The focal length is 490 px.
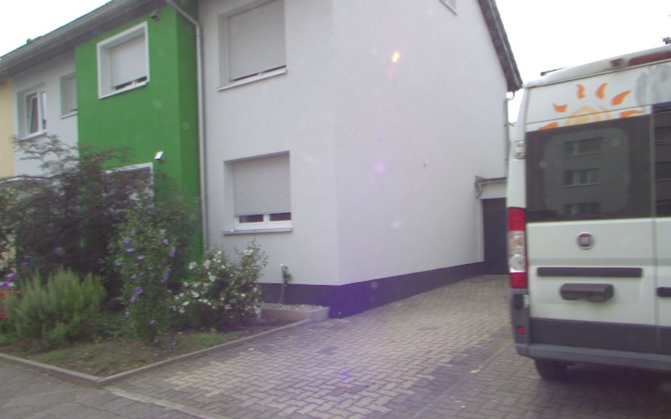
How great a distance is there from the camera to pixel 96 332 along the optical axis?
7.24 meters

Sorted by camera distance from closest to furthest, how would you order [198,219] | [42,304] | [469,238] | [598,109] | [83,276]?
[598,109] → [42,304] → [83,276] → [198,219] → [469,238]

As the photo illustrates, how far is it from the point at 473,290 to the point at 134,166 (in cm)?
753

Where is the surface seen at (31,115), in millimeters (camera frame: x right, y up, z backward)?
(-8653, 2550, -14686)

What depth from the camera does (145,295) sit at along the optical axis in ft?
20.5

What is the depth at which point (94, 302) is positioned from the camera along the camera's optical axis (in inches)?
274

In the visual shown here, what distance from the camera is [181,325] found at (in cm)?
754

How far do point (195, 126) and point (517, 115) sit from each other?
731cm

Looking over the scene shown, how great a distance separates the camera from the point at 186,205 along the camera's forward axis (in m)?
8.20

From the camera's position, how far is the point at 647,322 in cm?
321

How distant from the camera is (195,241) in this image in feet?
26.4

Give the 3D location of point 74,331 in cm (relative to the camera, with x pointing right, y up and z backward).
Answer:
(-346, -156, -665)

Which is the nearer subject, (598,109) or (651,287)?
(651,287)

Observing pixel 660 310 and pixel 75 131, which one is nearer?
pixel 660 310

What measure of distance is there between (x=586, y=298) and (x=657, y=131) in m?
1.17

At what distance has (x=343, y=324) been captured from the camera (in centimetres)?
749

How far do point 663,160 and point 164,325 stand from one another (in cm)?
586

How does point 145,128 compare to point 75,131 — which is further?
point 75,131

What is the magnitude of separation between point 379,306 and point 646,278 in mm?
5947

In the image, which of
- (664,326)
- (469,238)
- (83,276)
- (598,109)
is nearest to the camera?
(664,326)

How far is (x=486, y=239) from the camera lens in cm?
1330

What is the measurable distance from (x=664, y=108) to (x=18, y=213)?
9265 millimetres

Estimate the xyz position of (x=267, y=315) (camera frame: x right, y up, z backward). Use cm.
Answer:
(-104, -158, -758)
